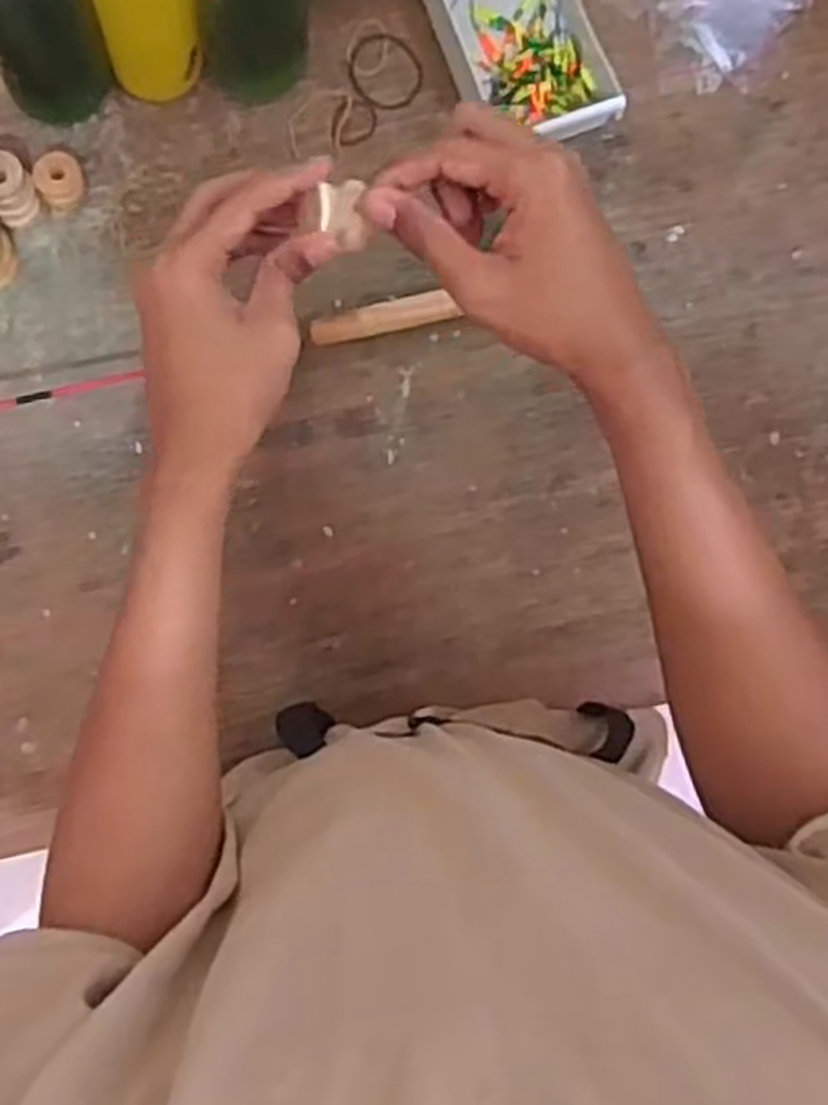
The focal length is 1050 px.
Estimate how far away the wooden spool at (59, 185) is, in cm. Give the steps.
Endpoints: (58, 149), (58, 214)
True span ≈ 4.1 cm
Span in pixels = 214 - 149 = 65 px
Distance from the camera = focal length * true span / span in pixels = 1050 * 4.1 / 65 = 66.2 cm
